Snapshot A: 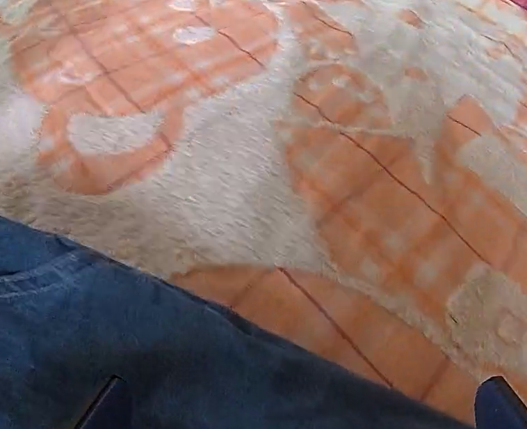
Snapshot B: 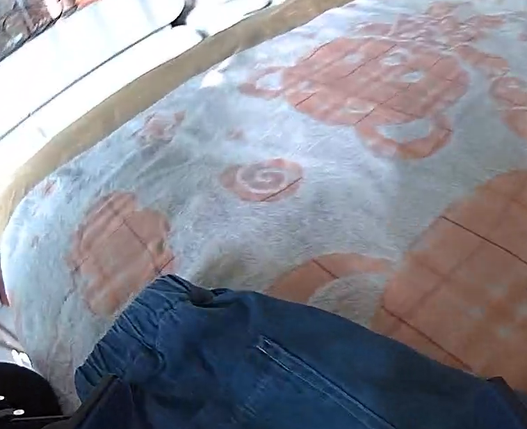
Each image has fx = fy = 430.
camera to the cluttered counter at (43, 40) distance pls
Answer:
42.4 inches.
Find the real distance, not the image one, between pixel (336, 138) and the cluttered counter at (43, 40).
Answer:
44.1 inches.
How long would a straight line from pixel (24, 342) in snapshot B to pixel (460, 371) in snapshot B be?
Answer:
12.8 inches.
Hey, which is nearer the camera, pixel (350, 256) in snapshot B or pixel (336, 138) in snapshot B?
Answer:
Pixel (350, 256) in snapshot B.
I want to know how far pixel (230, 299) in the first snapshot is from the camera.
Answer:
6.2 inches.
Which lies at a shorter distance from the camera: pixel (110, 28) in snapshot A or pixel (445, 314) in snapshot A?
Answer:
Pixel (445, 314) in snapshot A.
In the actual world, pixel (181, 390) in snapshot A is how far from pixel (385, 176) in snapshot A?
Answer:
5.4 inches.
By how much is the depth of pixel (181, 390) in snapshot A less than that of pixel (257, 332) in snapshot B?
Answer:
2.9 inches.
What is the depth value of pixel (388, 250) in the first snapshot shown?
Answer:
7.0 inches.
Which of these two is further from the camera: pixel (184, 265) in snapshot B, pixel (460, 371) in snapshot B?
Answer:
Pixel (184, 265) in snapshot B.
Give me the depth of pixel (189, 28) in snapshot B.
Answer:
52.0 inches.
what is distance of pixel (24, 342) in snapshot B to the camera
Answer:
12.2 inches.
